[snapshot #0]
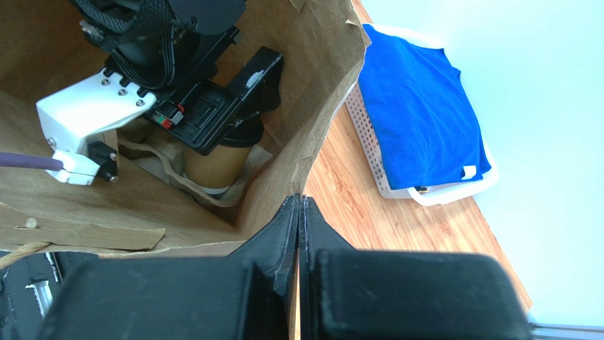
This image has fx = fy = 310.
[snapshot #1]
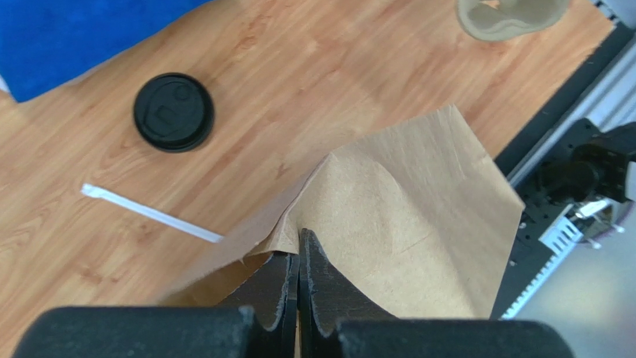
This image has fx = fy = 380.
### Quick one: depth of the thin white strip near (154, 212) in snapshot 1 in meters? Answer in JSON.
{"answer_m": 0.487}

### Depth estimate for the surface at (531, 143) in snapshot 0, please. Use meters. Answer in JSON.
{"answer_m": 0.579}

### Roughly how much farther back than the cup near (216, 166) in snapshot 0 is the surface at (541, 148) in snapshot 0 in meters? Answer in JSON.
{"answer_m": 0.279}

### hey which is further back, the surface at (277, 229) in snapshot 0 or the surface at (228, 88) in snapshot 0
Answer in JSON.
{"answer": "surface at (228, 88) in snapshot 0"}

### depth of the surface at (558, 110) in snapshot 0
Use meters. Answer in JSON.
{"answer_m": 0.532}

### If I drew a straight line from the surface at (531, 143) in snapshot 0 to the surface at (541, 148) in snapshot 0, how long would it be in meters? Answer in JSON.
{"answer_m": 0.019}

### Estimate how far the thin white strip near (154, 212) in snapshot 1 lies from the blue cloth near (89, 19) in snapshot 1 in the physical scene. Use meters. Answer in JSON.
{"answer_m": 0.236}

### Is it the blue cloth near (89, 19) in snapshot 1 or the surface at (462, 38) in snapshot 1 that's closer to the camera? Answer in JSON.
{"answer": "blue cloth near (89, 19) in snapshot 1"}

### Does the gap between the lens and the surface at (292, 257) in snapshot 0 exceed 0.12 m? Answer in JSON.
{"answer": false}

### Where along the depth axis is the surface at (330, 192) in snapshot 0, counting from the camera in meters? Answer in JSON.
{"answer_m": 0.524}

